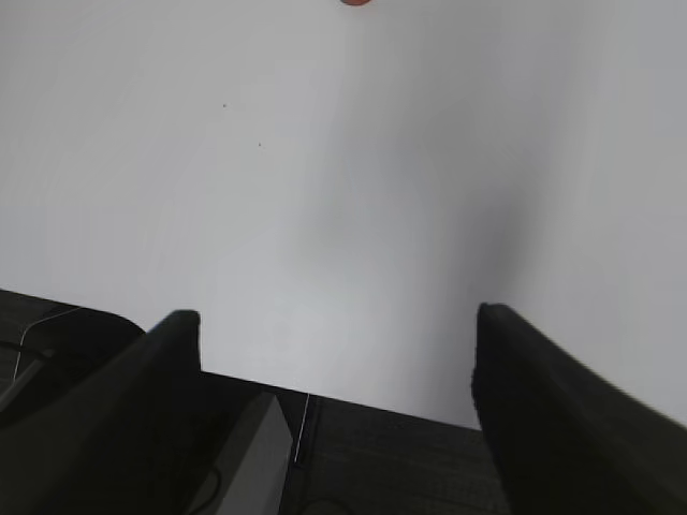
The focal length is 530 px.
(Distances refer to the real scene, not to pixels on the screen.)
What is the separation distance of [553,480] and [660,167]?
294 mm

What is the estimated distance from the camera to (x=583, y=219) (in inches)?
12.62

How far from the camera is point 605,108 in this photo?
0.319 m

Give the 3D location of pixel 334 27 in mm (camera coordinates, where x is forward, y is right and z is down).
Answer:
(323, -7, -129)

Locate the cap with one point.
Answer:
[354, 3]

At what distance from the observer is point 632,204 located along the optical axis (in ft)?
1.048

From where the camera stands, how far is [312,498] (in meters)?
0.999

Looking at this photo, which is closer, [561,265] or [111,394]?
[111,394]

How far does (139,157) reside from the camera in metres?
0.328

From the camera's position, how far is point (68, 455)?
0.221 ft

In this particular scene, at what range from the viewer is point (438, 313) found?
324mm

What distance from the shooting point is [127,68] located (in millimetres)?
327

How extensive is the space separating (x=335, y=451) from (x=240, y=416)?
0.871 ft

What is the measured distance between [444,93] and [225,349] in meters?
0.207

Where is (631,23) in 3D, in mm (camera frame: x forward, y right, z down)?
(318, 171, -129)

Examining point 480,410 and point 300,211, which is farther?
point 300,211

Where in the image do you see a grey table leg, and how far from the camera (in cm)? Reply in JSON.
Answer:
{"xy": [252, 452], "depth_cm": 74.4}

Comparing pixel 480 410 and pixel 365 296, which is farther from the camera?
pixel 365 296
